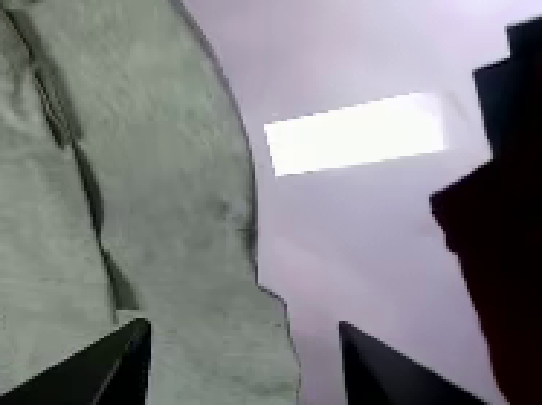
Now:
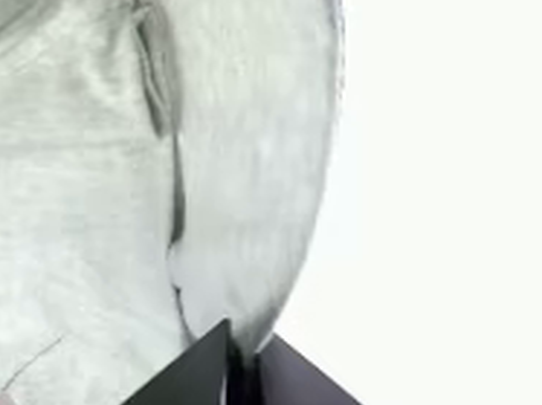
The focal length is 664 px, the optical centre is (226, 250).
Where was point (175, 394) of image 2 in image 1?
on the gripper
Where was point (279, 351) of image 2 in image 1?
on the gripper
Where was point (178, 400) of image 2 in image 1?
on the gripper
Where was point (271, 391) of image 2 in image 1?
on the gripper
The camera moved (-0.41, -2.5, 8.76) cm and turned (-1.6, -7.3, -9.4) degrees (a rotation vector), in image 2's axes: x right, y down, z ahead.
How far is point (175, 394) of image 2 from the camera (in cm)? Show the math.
In image 1: it moves with the camera, so can't triangulate
Depth by eye ≈ 12.0 cm
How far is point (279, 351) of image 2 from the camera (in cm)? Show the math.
In image 1: it moves with the camera, so can't triangulate
Depth by eye ≈ 14.2 cm
